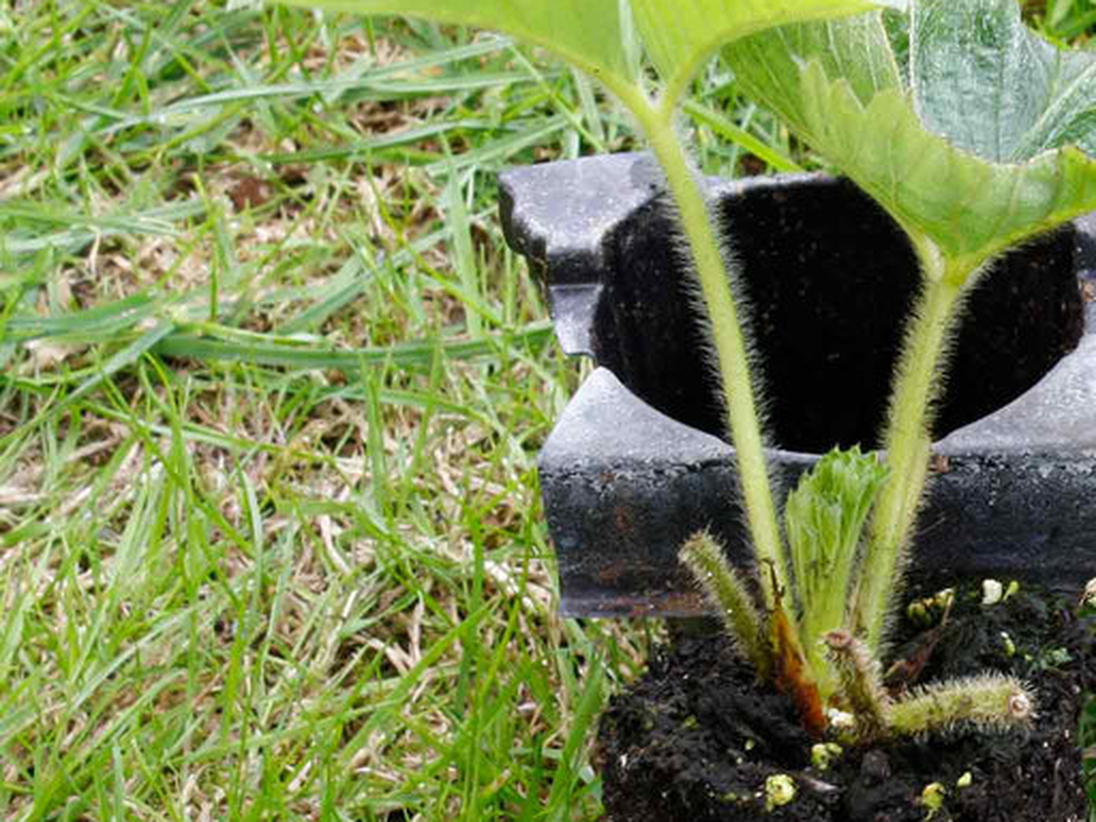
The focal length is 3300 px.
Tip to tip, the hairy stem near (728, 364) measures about seven centimetres.
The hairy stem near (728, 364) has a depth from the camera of forty-one centimetres.
